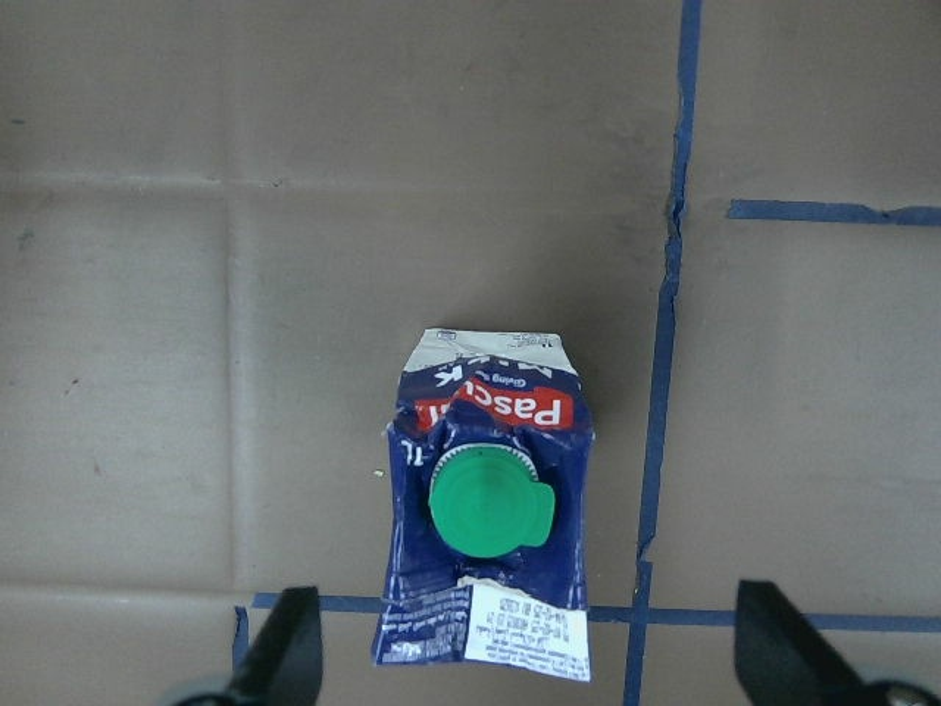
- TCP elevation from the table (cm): 22
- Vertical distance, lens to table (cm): 37
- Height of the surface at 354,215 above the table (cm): 0
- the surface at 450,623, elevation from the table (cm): 18
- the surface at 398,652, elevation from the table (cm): 19
